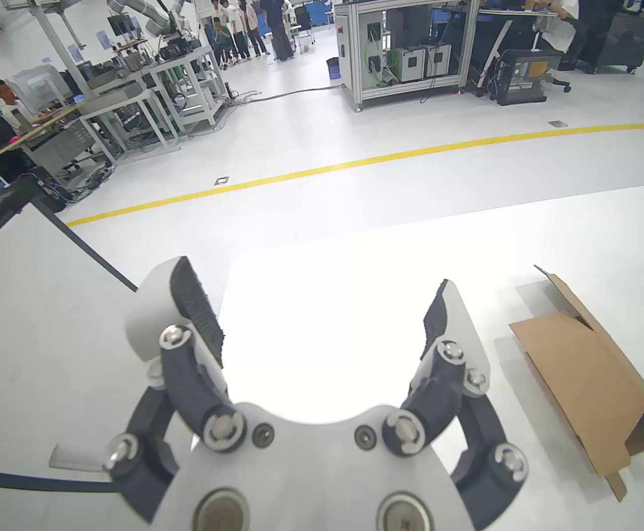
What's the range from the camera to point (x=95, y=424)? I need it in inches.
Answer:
15.0 in.
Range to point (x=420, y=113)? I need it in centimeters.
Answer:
227.6 cm.
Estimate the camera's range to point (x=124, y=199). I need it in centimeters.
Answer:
238.0 cm.
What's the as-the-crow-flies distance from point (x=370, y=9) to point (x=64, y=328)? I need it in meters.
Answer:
3.021 m.
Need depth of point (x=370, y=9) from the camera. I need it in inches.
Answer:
77.5 in.
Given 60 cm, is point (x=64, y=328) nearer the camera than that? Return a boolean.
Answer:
True
